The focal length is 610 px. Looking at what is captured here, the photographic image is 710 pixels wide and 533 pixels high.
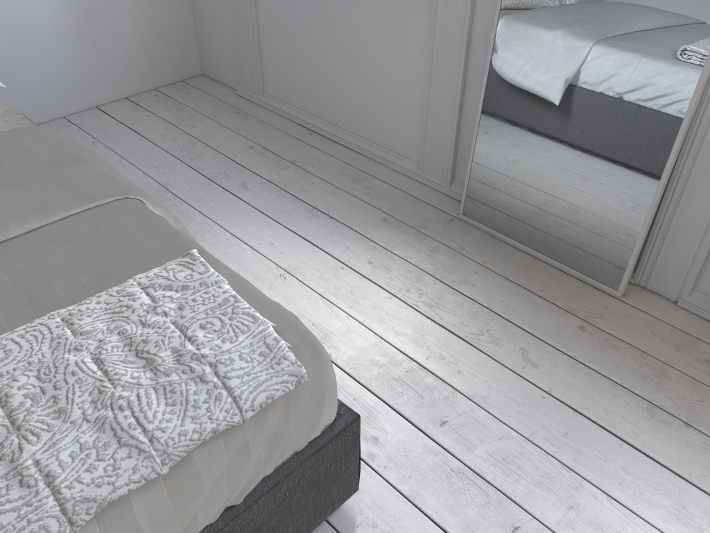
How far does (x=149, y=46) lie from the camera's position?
3.27 metres

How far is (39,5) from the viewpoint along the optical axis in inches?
111

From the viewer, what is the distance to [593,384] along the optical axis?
1.74 metres

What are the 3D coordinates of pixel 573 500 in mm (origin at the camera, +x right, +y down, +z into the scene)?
(517, 560, 1459)

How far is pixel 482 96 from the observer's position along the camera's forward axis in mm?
2127

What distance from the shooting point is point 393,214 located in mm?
2419

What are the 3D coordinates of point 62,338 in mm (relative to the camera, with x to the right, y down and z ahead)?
(-492, 124, 1032)

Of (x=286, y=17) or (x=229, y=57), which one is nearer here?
(x=286, y=17)

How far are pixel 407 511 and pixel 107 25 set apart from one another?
9.06 feet

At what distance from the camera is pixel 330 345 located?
1854 mm

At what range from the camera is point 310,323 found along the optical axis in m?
1.93

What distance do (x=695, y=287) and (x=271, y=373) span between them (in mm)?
1552

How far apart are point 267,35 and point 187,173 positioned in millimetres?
847

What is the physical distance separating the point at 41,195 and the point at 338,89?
5.33ft

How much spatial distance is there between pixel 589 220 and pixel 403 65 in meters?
0.97

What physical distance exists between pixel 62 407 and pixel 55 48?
2.57 m

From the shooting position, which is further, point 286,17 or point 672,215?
point 286,17

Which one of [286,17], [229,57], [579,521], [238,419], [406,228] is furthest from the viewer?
[229,57]

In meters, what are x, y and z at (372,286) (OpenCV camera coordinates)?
(0.06, 0.07, 2.07)

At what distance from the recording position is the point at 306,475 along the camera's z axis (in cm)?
122

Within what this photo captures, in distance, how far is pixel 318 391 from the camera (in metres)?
1.15

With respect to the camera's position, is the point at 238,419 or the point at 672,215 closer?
the point at 238,419

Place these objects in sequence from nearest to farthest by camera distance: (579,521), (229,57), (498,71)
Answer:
(579,521) → (498,71) → (229,57)
